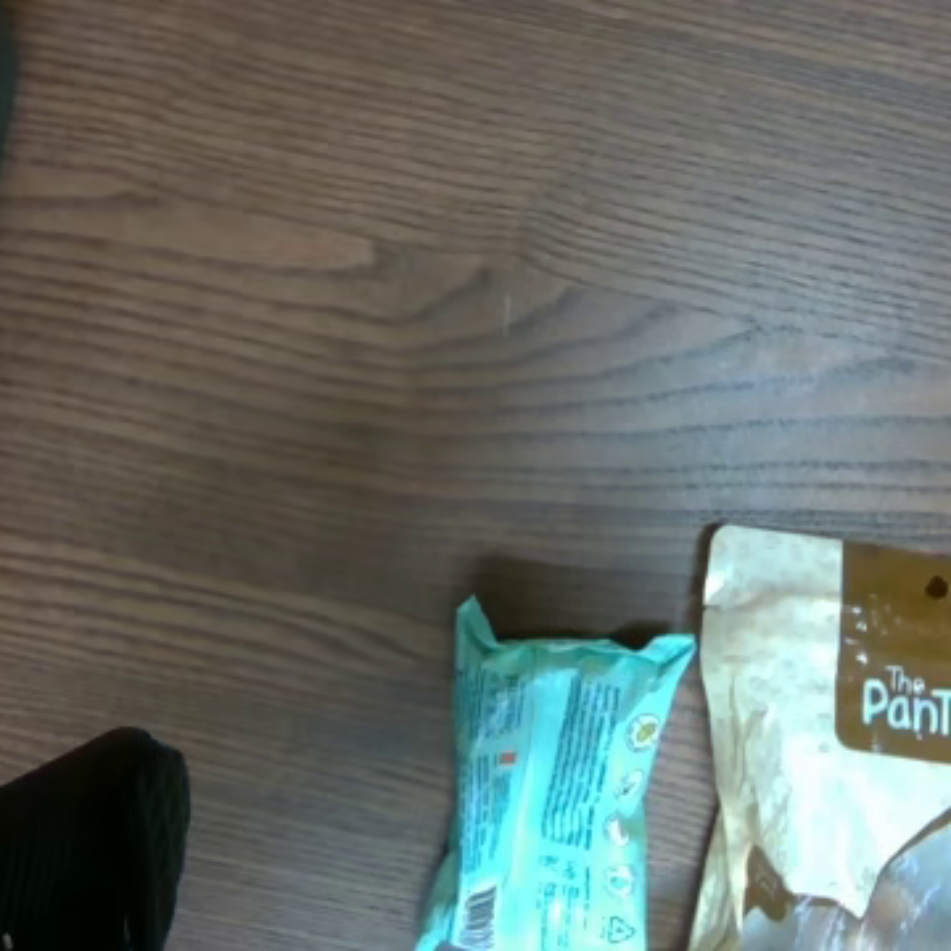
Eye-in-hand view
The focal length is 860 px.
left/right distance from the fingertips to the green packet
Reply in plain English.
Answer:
In the left-right direction, the green packet is displaced from the claw by 0.007 m to the left.
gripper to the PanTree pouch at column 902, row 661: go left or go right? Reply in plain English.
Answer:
To center on the PanTree pouch at column 902, row 661, the arm must translate right.
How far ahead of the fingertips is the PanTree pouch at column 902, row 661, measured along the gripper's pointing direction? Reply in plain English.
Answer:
The fingertips would draw even with the PanTree pouch at column 902, row 661 after a forward move of 0.151 m.
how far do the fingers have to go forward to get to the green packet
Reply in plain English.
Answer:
The approach-axis offset between the TCP and the green packet is 0.139 m.
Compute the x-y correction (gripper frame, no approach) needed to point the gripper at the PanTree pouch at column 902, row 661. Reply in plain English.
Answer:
The alignment correction needed for the PanTree pouch at column 902, row 661 in the gripper's frame is 0.103 m to the right and 0.102 m down.
